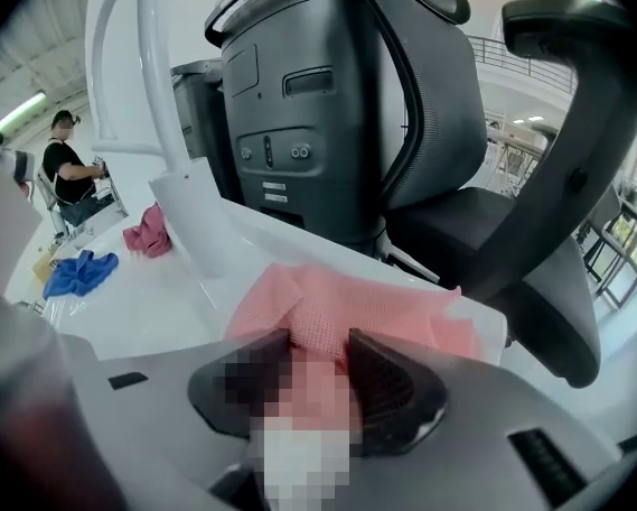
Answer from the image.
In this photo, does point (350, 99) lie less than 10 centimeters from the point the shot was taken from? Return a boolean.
False
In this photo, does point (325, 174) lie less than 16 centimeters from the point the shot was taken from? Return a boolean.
False
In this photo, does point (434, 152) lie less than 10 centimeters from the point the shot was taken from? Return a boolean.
False
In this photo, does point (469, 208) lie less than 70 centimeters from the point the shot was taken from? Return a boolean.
True
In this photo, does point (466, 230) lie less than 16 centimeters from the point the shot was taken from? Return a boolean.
False
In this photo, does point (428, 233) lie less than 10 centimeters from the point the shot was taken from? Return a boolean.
False
